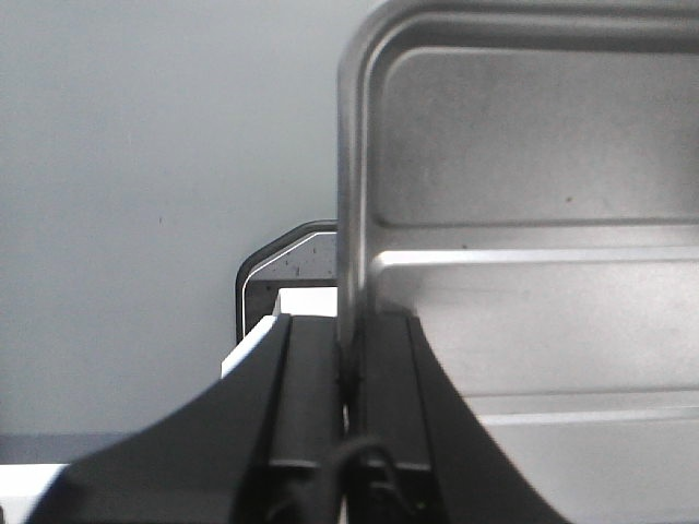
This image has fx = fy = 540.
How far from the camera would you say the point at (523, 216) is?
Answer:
12.8 centimeters.
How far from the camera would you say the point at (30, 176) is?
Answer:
103.9 centimeters.
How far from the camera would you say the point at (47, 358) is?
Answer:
100.0 centimeters.
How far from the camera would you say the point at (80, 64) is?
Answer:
111.4 centimeters.
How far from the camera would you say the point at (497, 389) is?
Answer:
14.6 centimeters.
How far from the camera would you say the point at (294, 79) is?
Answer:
95.9 centimeters.
